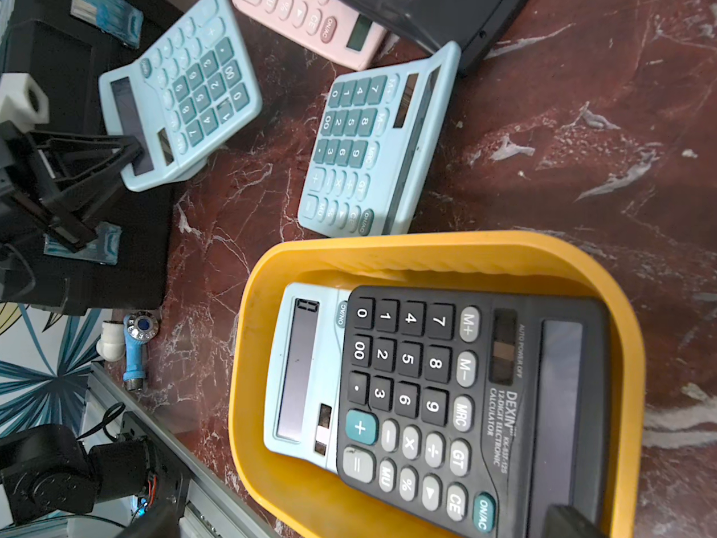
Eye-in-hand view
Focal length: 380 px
Q1. Using screen coordinates where y increases downward, is the dy needed to move a cursor from the light blue calculator located at x=182, y=97 to the black calculator located at x=475, y=413 negative or positive?
A1. Positive.

Q2. If you crop this photo a little at a time from the bottom edge, which of the pink calculator located at x=285, y=0 or the light blue calculator located at x=182, y=97 gets cut off first?
A2. The light blue calculator.

Q3. Which side of the black calculator located at x=475, y=413 is its far side from the gripper, right or left, as the camera sees it?
A3. Right.

Q4. For someone facing the camera, would it be right to tell them the black calculator located at x=475, y=413 is on their right compared to the pink calculator located at x=285, y=0?
A4. No.

Q5. Placing a thin print of this photo face down on a lightbox and looking down through the paper, which side would the light blue calculator located at x=182, y=97 appear on: left or right?
A5. Right.

